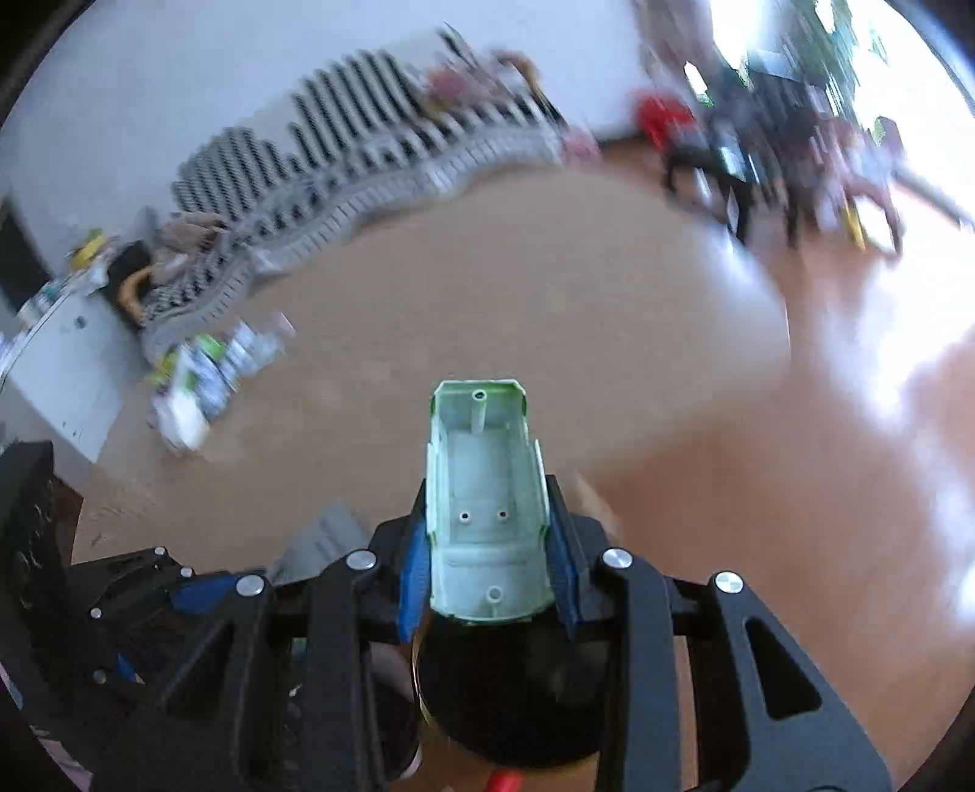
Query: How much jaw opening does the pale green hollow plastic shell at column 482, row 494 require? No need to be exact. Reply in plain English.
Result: The pale green hollow plastic shell at column 482, row 494: about 0.04 m.
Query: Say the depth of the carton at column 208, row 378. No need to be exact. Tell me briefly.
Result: Roughly 0.36 m.
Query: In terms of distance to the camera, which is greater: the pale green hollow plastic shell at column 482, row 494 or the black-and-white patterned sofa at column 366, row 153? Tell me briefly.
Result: Looks like the black-and-white patterned sofa.
